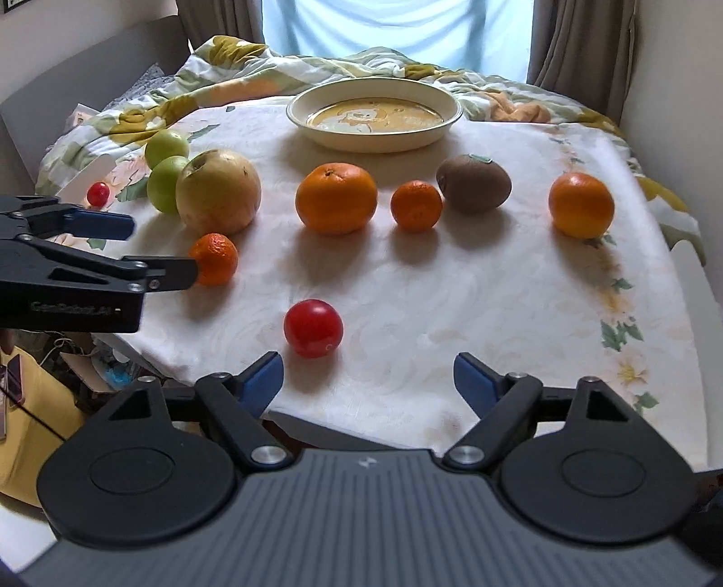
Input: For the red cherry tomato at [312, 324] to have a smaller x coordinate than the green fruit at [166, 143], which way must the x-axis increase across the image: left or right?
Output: left
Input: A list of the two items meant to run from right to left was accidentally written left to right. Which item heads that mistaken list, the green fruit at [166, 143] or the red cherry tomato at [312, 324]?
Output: the green fruit
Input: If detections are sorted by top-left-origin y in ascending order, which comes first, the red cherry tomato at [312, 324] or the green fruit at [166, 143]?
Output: the green fruit
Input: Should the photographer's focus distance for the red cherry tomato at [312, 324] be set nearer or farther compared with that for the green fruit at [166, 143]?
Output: nearer
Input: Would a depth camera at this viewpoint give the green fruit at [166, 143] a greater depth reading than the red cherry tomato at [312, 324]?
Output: yes
